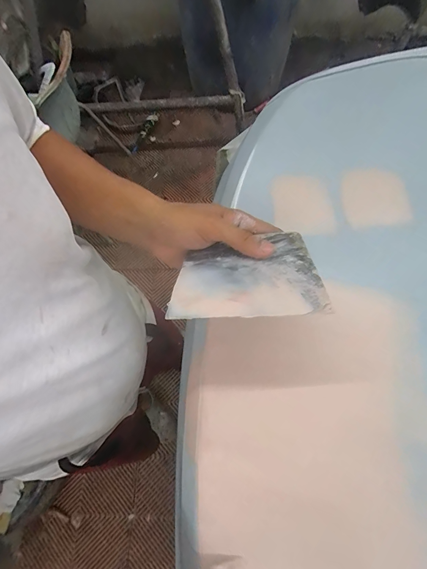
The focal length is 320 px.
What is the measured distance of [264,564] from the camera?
0.312 meters

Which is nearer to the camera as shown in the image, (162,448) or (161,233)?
(161,233)

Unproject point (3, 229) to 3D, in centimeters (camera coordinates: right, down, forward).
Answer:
(-14.7, -3.9, 22.6)

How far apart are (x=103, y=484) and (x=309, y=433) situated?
122.9 centimetres

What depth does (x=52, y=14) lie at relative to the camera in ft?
5.337

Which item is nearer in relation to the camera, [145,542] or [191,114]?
[145,542]

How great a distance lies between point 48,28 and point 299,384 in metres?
2.174

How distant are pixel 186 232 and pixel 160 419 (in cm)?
113.8

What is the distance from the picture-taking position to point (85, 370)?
327mm

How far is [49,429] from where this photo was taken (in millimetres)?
308

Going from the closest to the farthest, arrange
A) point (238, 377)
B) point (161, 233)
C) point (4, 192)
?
point (4, 192) < point (161, 233) < point (238, 377)

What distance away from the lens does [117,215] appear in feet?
1.186

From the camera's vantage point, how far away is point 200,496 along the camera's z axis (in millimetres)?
324

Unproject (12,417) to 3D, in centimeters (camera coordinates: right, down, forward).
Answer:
(-16.0, 10.6, 25.8)

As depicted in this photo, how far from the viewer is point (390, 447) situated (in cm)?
32.4

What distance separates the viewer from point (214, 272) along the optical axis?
0.319 meters

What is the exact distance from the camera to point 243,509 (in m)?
0.323

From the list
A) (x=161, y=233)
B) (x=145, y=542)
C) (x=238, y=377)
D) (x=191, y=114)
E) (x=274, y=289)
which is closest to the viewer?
(x=274, y=289)

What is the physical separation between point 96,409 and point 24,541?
51.00 inches

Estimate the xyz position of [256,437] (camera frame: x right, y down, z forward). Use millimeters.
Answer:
(46, 162, 344)

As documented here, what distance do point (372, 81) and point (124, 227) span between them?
1.596 ft

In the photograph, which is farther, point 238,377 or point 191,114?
point 191,114

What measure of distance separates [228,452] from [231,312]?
15.8 centimetres
